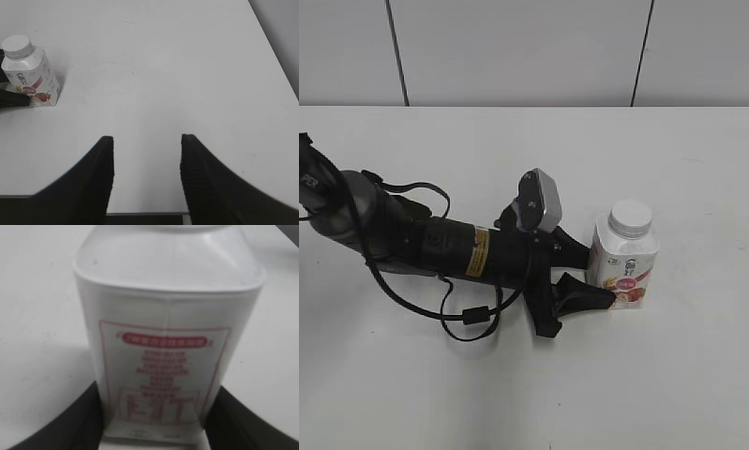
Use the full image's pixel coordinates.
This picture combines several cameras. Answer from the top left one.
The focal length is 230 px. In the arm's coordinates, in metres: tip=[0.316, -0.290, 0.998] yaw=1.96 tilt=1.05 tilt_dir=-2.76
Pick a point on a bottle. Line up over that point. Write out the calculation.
Bottle: pixel (29, 75)
Where the gripper would land: (143, 224)
Offset right in the picture: about -0.175 m
Offset up in the picture: about 0.195 m
Picture right, in the arm's axes = (cos(yaw), sin(yaw)) = (cos(1.96), sin(1.96)) = (-0.379, 0.925)
Picture up, in the arm's axes = (-sin(yaw), cos(yaw)) = (-0.925, -0.379)
Move = offset right * picture right + offset up * picture up = -0.175 * (-0.379, 0.925) + 0.195 * (-0.925, -0.379) = (-0.114, -0.236) m
Goal = tip + move = (0.316, -0.290) + (-0.114, -0.236) = (0.202, -0.526) m
Distance to move = sqrt((-0.114)^2 + (-0.236)^2) = 0.262 m
Lined up already (within 0.02 m)? 0.262 >= 0.02, so no
